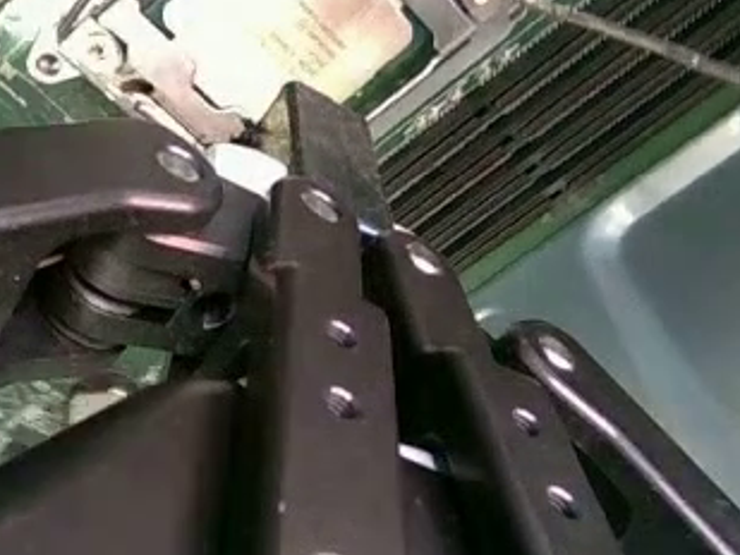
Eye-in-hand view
Input: How far away does the spot at 468,204 sit from the point where this was shot? Tell me briefly.
Output: 9.4 in from the camera.
Input: Which is farther away in this picture, the spot at 377,8 or the spot at 542,450? Tell me briefly.
Output: The spot at 377,8 sits farther back.
Input: Which is closest to the camera between the spot at 343,400 and the spot at 106,309? Tell me briefly.
Output: The spot at 343,400 is closer.
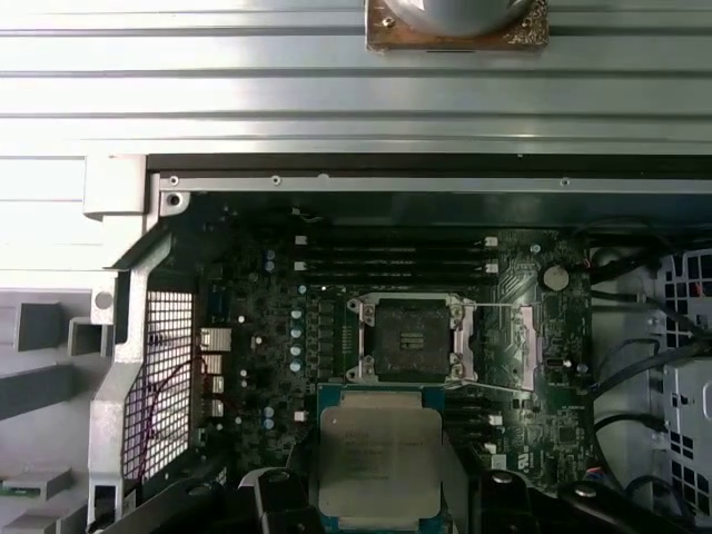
Input: How far away does the spot at 23,141 sit from the point where this was shot? Tell me briefly.
Output: 15.6 in from the camera.
Input: Which is farther away in this picture, the spot at 174,315 or the spot at 415,272? Tell me briefly.
Output: The spot at 415,272 sits farther back.
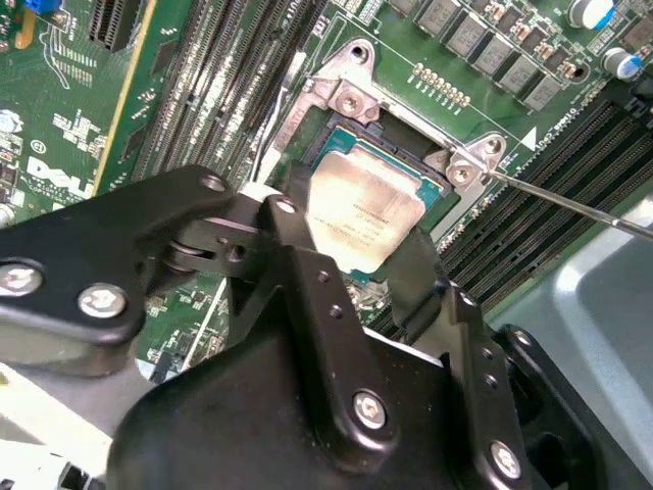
Input: How far away does the spot at 324,352 sit from the point where this was shot? Tell me briefly.
Output: 2.7 in from the camera.
Input: Which is farther away in this picture, the spot at 284,131 or the spot at 490,406? Tell me briefly.
Output: The spot at 284,131 sits farther back.
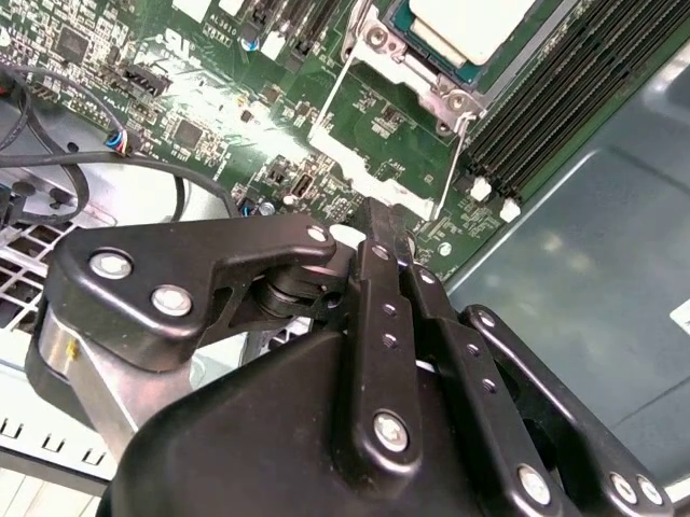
Input: How far away does the spot at 360,400 sit from the point where this was shot? Tell me briefly.
Output: 2.6 in from the camera.
Input: Which is farther away in this picture, the spot at 85,339 or the spot at 417,102? Tell me briefly.
Output: The spot at 417,102 sits farther back.
